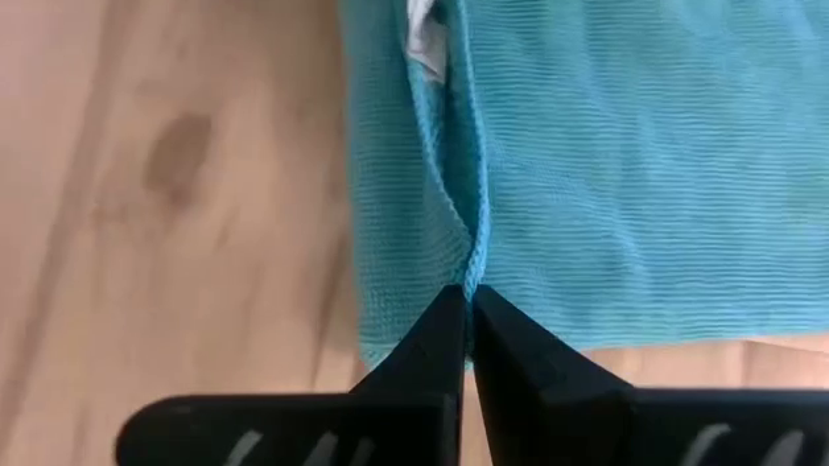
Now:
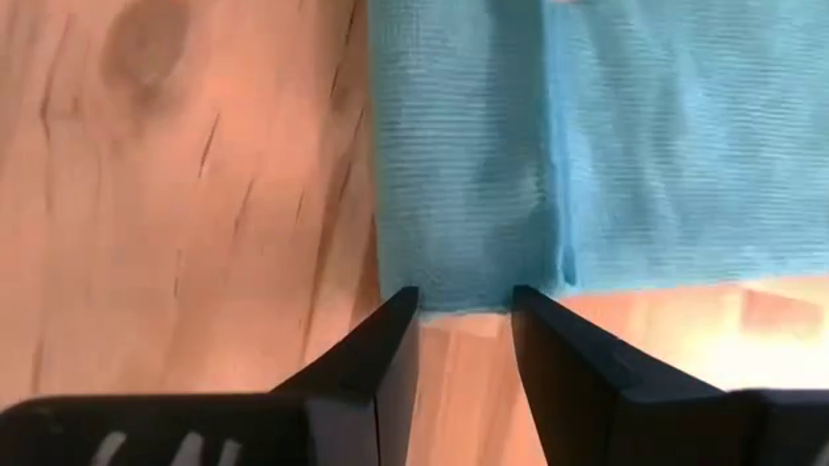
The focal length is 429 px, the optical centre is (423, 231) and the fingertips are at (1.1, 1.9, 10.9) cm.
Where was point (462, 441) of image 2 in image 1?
out of view
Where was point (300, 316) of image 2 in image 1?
[305, 376]
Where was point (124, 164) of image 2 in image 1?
[158, 251]
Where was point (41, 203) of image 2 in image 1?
[92, 286]
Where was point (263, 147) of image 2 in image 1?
[270, 235]
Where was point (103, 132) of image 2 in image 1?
[143, 230]
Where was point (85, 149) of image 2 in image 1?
[128, 244]
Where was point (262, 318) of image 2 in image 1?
[271, 380]
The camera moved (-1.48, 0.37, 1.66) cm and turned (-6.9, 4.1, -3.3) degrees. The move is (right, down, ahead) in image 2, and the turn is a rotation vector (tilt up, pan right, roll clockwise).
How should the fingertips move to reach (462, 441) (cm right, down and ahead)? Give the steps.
Match in image 1: out of view, so can't triangulate
Depth ≈ 12.3 cm
Right of the camera = (x - centre x) × depth / focal length = (462 - 423) × 12.3 / 429 = 1.1 cm
Down from the camera = (y - centre y) × depth / focal length = (441 - 231) × 12.3 / 429 = 6.0 cm
Offset = (right, down, depth) - fingertips = (1.1, 6.0, 12.3) - (1.1, 1.9, 10.9) = (0.0, 4.1, 1.4) cm
Would the fingertips close on that exact spot? no
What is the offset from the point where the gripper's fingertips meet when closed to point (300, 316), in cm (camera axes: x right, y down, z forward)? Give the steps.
Match in image 1: (305, 376)
Lens distortion: small
Corrected for the turn = (305, 376) rotated by (6.9, -4.1, 3.3) degrees = (269, 315)
Shift in x = 269 - 300 = -31 px
Pixels from centre = 269 - 423 = -154 px
Depth = (focal length × move right - pixels from centre × move ahead) / shift = (429 × (-1.48) - (-154) × 1.66) / (-31) = (-634.92 - (-255.64)) / (-31) = -379.28 / (-31) = 12.2 cm
Right of the camera = (x - centre x) × depth / focal length = (300 - 423) × 12.2 / 429 = -3.5 cm
Down from the camera = (y - centre y) × depth / focal length = (316 - 231) × 12.2 / 429 = 2.4 cm
Offset = (right, down, depth) - fingertips = (-3.5, 2.4, 12.2) - (1.1, 1.9, 10.9) = (-4.6, 0.5, 1.3) cm
Would the fingertips close on that exact spot? maybe
